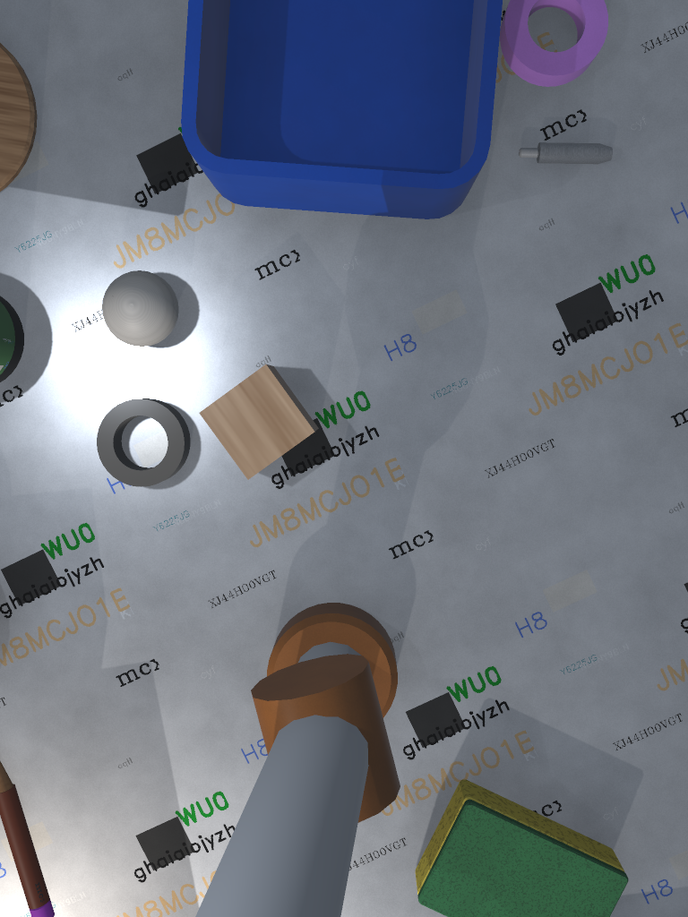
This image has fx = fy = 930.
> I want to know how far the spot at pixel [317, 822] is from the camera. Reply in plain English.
That's 322 millimetres.
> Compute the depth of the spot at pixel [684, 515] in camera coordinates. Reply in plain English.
Depth: 555 millimetres.
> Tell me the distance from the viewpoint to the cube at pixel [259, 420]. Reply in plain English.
Around 510 millimetres.
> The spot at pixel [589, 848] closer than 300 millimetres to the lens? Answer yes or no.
No.
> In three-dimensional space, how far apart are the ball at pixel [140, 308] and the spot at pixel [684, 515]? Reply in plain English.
339 millimetres or so.
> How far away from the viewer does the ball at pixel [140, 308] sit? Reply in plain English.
Roughly 510 millimetres.
